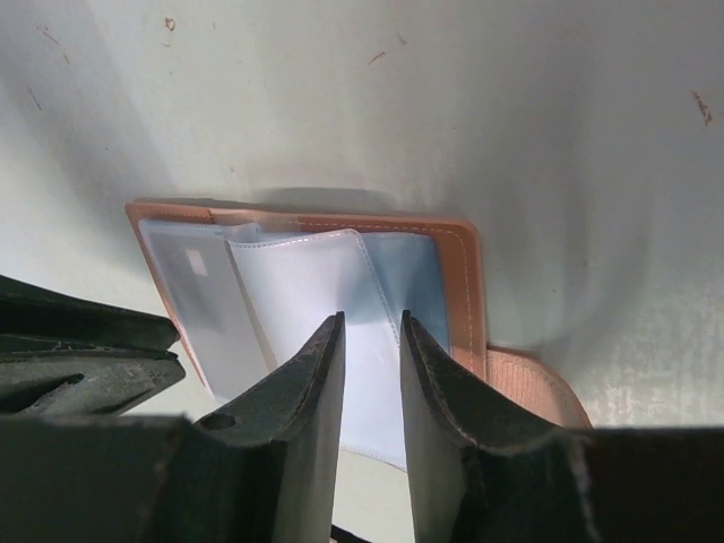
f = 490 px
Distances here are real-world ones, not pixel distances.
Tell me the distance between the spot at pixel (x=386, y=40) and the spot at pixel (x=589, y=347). 3.7 inches
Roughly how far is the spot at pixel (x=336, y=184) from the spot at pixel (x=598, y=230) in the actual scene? 2.9 inches
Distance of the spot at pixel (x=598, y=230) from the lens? 4.4 inches
